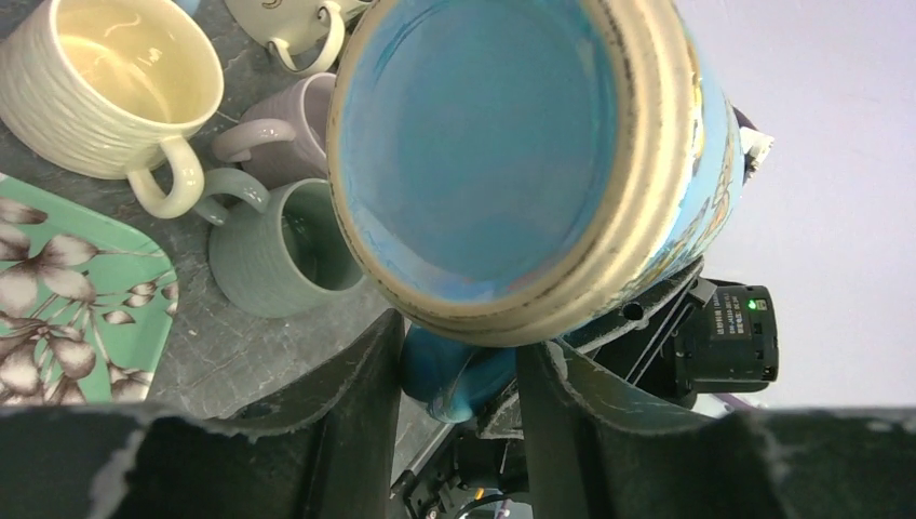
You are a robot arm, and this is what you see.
- distance from fingertips to the cream mug seen at 112,70: 0.34m.
- the green flowered tray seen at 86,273 left or right of hand: Left.
- L/R offset from the fingertips to the pale mug seen at 274,141: Left 0.15m.
- viewer distance to the green flowered tray: 0.29m.
- side shift to align with the glossy handle seen at 166,205: Left 0.19m.
